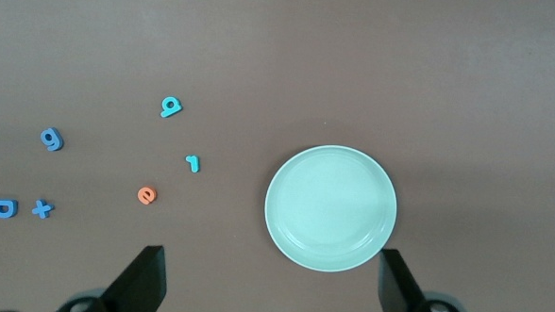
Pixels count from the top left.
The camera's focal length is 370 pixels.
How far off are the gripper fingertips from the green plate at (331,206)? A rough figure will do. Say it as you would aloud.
Forty-one centimetres.

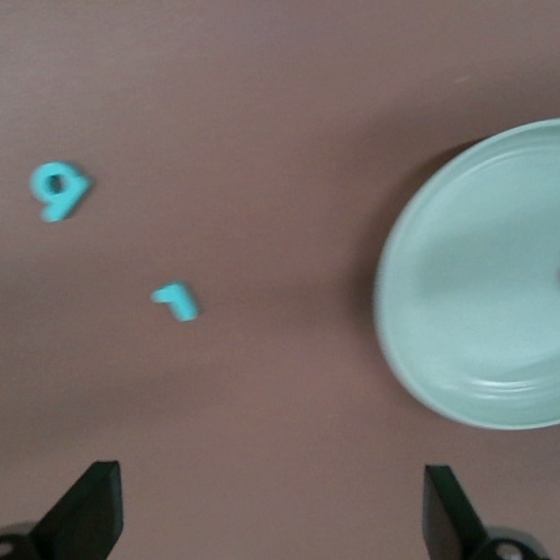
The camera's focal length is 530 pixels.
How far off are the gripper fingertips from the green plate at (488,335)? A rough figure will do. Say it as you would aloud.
Twenty-two centimetres.

